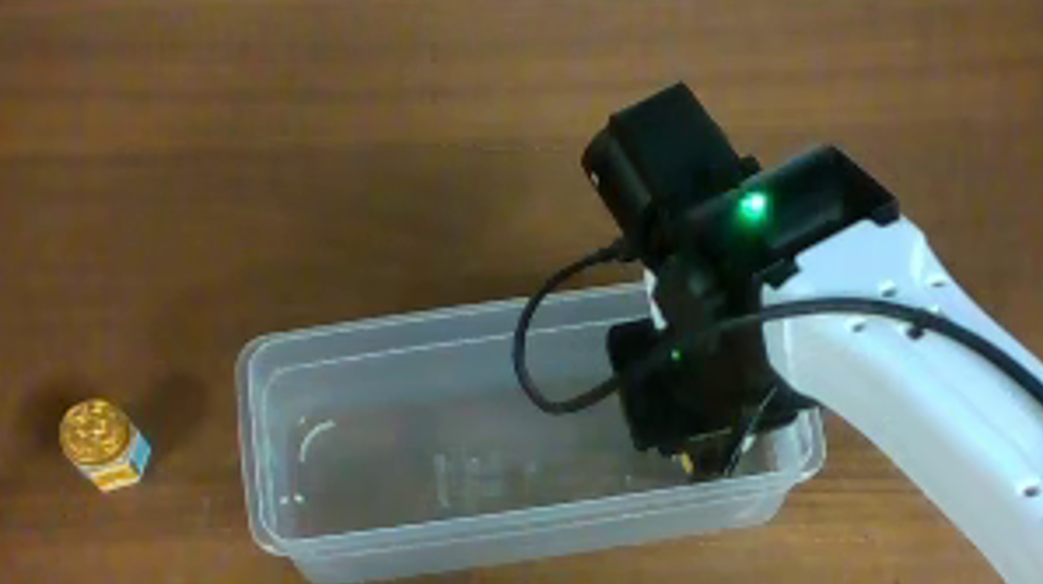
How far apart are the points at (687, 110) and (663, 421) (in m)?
0.16
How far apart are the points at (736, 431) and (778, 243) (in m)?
0.20
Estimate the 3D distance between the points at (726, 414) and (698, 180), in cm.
13.7
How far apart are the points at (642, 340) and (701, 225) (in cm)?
17.8
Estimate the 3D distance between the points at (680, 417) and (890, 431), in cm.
21.4
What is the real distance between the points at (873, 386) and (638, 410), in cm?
22.4
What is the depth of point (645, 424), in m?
0.78
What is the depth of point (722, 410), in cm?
76.6
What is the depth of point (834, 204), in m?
0.61
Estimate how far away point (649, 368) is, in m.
0.79
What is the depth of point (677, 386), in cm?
77.1
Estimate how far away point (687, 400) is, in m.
0.77
